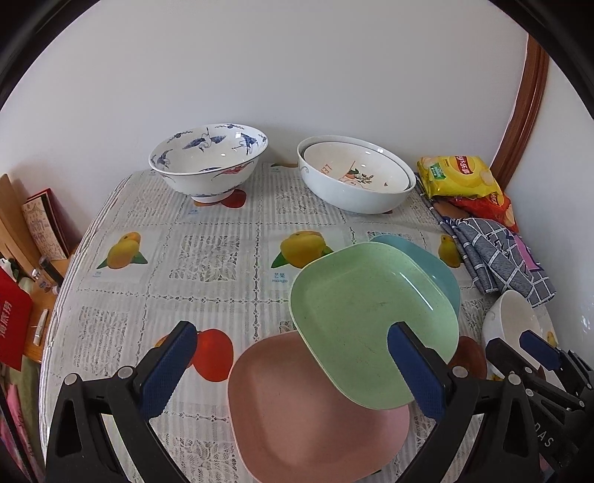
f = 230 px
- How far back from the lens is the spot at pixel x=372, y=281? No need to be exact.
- It's 22 centimetres away.
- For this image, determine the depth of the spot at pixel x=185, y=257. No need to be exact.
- The depth is 26 centimetres.
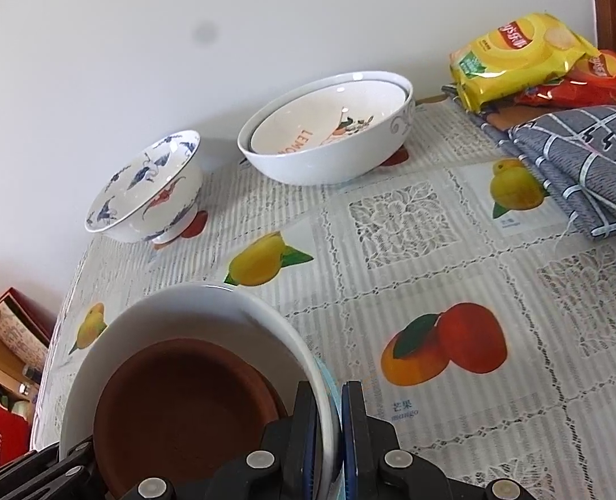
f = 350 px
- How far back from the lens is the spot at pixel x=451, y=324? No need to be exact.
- It's 22 centimetres away.
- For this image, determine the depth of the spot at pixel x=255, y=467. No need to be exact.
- The depth is 7 centimetres.
